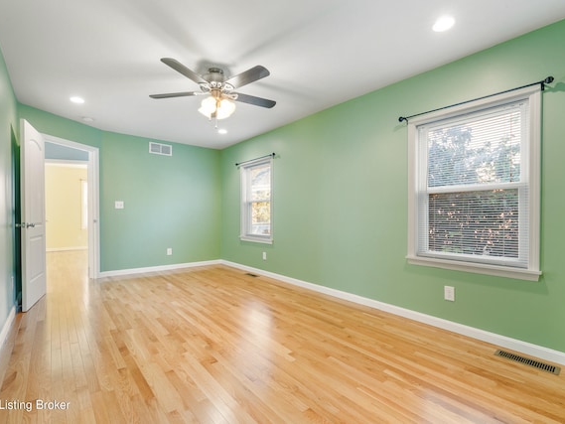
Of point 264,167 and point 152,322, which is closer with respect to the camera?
point 152,322

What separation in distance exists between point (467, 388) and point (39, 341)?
3.33m

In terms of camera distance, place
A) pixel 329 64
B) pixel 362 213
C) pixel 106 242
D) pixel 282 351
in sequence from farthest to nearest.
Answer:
pixel 106 242 → pixel 362 213 → pixel 329 64 → pixel 282 351

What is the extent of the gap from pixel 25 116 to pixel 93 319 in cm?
288

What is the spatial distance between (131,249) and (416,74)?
201 inches

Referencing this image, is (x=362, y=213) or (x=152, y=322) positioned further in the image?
(x=362, y=213)

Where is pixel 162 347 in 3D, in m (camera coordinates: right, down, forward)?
(-1.00, 1.12, 2.26)

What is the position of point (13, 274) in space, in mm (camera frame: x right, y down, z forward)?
(-3047, 708, 3049)

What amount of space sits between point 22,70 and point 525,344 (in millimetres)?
5140

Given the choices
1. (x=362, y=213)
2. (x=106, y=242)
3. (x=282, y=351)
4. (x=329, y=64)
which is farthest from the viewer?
(x=106, y=242)

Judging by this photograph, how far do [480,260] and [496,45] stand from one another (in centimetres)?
184

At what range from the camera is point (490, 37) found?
2.26 meters

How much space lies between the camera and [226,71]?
2.73 meters

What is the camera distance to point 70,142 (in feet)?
13.5

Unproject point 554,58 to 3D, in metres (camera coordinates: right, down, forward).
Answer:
(2.03, -1.15, 2.12)

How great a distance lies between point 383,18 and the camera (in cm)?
203

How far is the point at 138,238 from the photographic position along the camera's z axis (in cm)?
506

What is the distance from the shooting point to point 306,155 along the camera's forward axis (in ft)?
13.6

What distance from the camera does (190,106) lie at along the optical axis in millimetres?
3585

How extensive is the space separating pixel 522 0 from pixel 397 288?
254 centimetres

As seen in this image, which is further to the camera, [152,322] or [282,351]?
[152,322]

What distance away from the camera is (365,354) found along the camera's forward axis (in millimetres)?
2177

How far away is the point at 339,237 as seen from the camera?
12.0 feet
